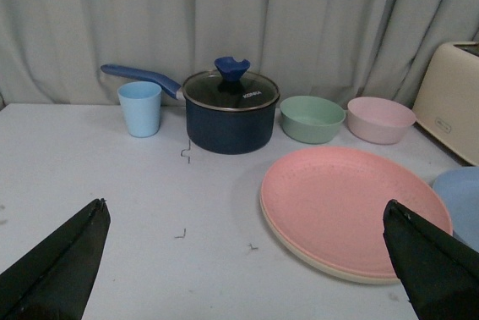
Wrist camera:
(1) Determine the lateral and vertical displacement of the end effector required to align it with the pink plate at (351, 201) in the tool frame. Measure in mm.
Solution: Right by 191 mm, down by 249 mm
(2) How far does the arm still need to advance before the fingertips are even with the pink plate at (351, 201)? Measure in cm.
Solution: Around 27.8 cm
